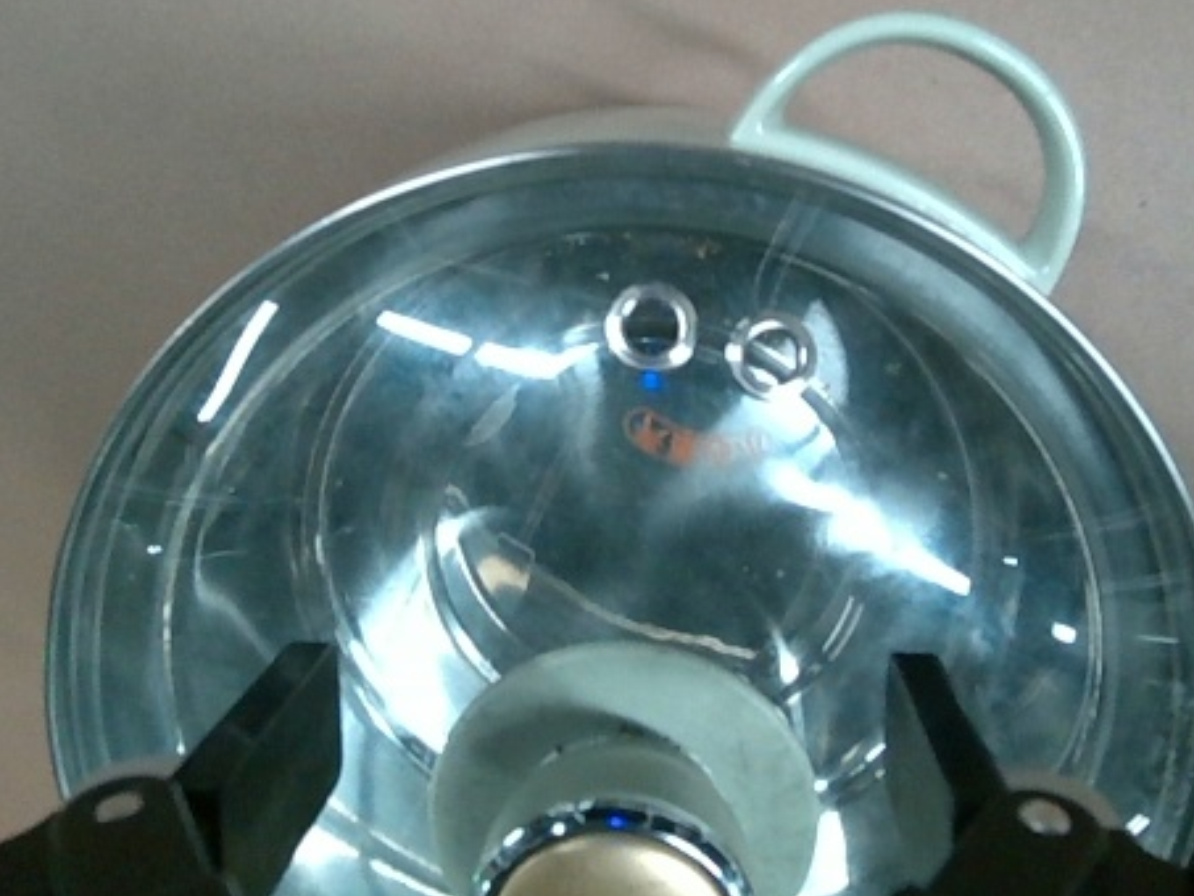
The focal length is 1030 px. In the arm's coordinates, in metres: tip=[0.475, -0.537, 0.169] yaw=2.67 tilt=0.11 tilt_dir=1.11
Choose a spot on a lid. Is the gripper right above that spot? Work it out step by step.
Lid: pixel (531, 380)
Where the gripper would land: (614, 701)
Error right in the image ≈ -0.021 m
Error up in the image ≈ 0.039 m
Image right, in the arm's axes = (cos(yaw), sin(yaw)) = (cos(2.67), sin(2.67)) = (-0.891, 0.454)
Image up, in the arm's axes = (-sin(yaw), cos(yaw)) = (-0.454, -0.891)
Move = error right × image right + error up × image up = -0.021 × (-0.891, 0.454) + 0.039 × (-0.454, -0.891) = (0.001, -0.044) m
New position = tip + move = (0.475, -0.537) + (0.001, -0.044) = (0.476, -0.581) m
Distance to move = √(0.001² + (-0.044)²) = 0.044 m
Lined up (within 0.02 m)? 0.044 ≥ 0.02, so no
